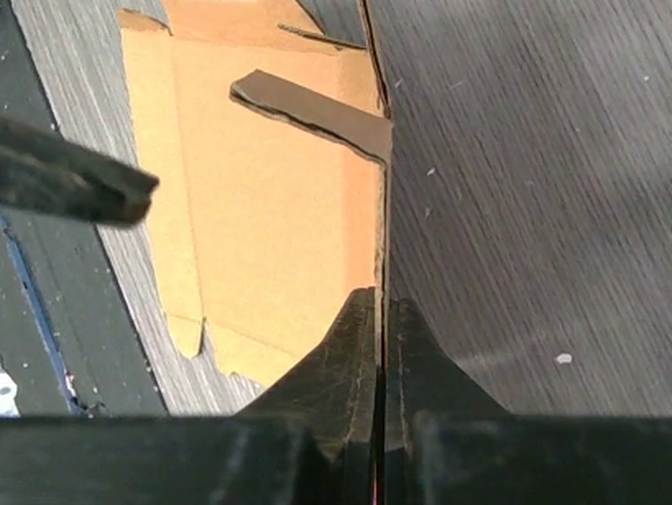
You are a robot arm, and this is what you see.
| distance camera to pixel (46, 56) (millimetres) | 327 |
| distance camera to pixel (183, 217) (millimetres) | 290 |
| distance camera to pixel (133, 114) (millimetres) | 296 |
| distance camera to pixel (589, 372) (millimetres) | 213 |
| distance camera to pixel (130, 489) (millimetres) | 34 |
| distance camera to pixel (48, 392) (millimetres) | 361 |
